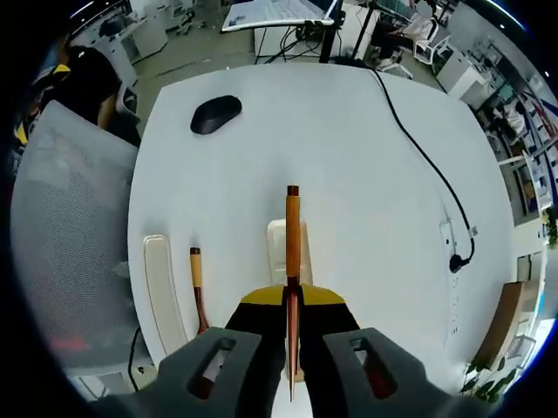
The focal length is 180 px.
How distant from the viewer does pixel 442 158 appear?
12.47 inches

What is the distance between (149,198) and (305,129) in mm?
305

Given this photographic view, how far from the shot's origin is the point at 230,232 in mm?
251

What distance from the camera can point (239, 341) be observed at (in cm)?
5.4

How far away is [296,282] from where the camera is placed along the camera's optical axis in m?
0.112

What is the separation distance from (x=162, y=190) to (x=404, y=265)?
0.426 m

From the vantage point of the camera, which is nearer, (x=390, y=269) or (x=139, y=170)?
(x=390, y=269)

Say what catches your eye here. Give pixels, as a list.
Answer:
- grey mesh chair (62,217)

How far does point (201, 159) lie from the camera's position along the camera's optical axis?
0.924ft

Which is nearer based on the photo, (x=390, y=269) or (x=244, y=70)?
(x=390, y=269)

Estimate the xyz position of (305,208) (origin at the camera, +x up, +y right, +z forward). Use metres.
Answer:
(-0.007, 0.026, 0.266)

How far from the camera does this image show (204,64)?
56.98 inches

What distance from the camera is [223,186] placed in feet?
0.884

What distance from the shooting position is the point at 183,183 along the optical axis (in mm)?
268

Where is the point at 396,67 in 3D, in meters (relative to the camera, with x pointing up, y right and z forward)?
(1.716, 1.368, 1.522)

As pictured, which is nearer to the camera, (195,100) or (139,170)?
(139,170)

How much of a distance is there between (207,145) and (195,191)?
3.36 inches

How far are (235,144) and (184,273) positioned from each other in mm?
222
